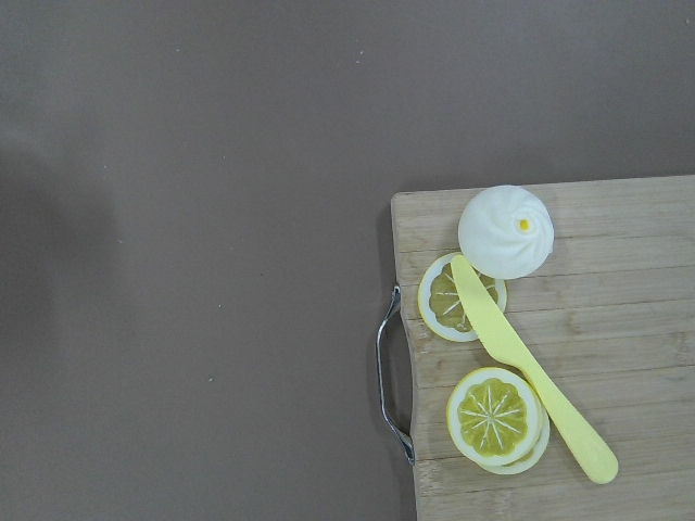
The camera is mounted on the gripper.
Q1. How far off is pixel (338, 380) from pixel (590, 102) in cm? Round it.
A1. Just about 27cm.

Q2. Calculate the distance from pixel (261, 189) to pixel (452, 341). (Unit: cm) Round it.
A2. Around 16cm.

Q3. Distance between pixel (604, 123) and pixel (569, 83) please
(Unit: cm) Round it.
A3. Straight line: 4cm.

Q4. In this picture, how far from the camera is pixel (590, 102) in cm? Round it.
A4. It's roughly 37cm from the lens.

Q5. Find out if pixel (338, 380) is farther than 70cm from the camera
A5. no

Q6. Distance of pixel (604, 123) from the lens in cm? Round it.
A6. Somewhere near 37cm.

